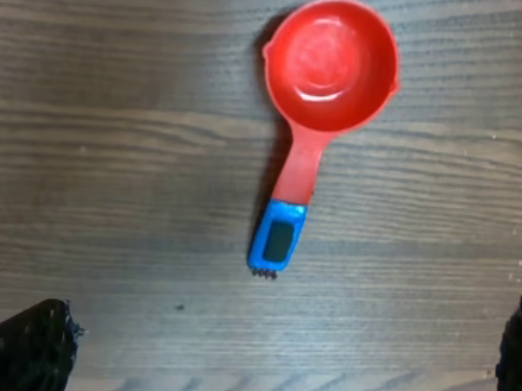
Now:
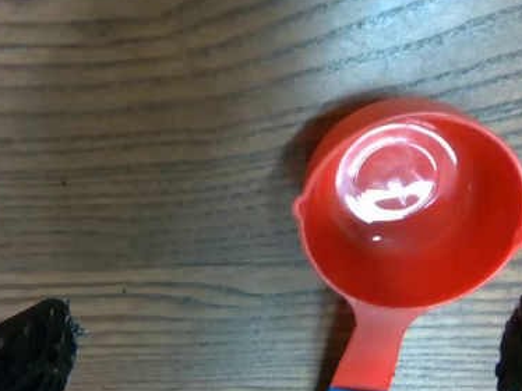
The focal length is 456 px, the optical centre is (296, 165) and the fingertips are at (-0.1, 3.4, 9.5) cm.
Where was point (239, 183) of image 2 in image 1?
[222, 54]
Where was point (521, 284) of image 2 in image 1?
[397, 148]
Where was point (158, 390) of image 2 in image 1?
[141, 211]
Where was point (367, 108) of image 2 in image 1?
[312, 2]
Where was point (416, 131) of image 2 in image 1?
[339, 26]
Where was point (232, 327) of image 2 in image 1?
[204, 162]
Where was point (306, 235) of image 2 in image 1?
[268, 70]
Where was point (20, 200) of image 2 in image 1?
[65, 47]
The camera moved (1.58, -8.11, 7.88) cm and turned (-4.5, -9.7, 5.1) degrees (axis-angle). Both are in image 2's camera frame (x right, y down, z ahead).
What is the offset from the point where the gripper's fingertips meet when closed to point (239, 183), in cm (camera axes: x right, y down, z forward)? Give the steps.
Match in image 1: (222, 54)
Lens distortion: small
Without the rotation = (222, 54) rotated by (4.5, 9.7, -5.1) degrees = (288, 21)
Shift in y = 21 - 183 = -162 px
Pixels from centre = 21 - 165 = -144 px
Depth = (focal length · move down - pixels from centre · move ahead) / shift = (456 · (-8.11) - (-144) · 7.88) / (-162) = (-3698.16 - (-1134.72)) / (-162) = -2563.44 / (-162) = 15.8 cm
Right of the camera = (x - centre x) · depth / focal length = (239 - 296) · 15.8 / 456 = -2.0 cm
Down from the camera = (y - centre y) · depth / focal length = (183 - 165) · 15.8 / 456 = 0.6 cm
Offset = (right, down, depth) - fingertips = (-2.0, 0.6, 15.8) - (-0.1, 3.4, 9.5) = (-1.9, -2.8, 6.3) cm
If I closed now, would that point be between the fingertips? no
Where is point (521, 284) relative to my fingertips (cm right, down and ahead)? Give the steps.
Match in image 1: (397, 148)
Lens distortion: small
Without the rotation = (397, 148) rotated by (4.5, 9.7, -5.1) degrees = (479, 97)
Shift in y = 97 - 284 = -187 px
Pixels from centre = 97 - 165 = -68 px
Depth = (focal length · move down - pixels from centre · move ahead) / shift = (456 · (-8.11) - (-68) · 7.88) / (-187) = (-3698.16 - (-535.84)) / (-187) = -3162.32 / (-187) = 16.9 cm
Right of the camera = (x - centre x) · depth / focal length = (521 - 296) · 16.9 / 456 = 8.3 cm
Down from the camera = (y - centre y) · depth / focal length = (284 - 165) · 16.9 / 456 = 4.4 cm
Offset = (right, down, depth) - fingertips = (8.3, 4.4, 16.9) - (-0.1, 3.4, 9.5) = (8.4, 1.0, 7.4) cm
If I closed now, would that point be between the fingertips? no
